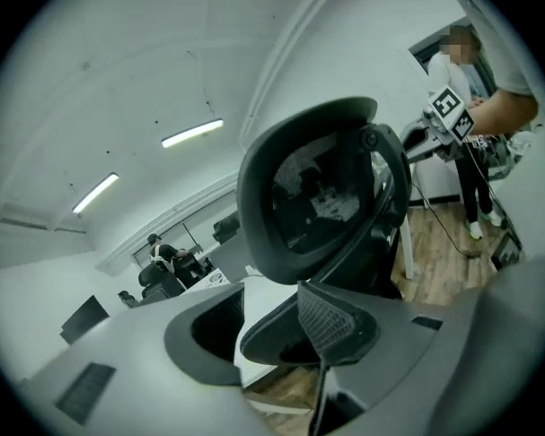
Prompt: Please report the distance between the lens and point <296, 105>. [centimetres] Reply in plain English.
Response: Seen from the camera, point <296, 105> lies at a depth of 200.1 cm.

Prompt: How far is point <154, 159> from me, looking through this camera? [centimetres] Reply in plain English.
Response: The range from the camera to point <154, 159> is 248.2 cm.

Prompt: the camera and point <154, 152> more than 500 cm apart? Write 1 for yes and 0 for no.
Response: 0

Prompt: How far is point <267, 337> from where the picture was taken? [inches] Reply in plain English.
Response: Along the camera's viewing axis, point <267, 337> is 4.4 in out.

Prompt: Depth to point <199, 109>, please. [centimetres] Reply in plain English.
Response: Looking through the camera, point <199, 109> is about 217.0 cm away.

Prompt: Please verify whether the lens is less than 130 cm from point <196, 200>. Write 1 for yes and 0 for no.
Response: 0

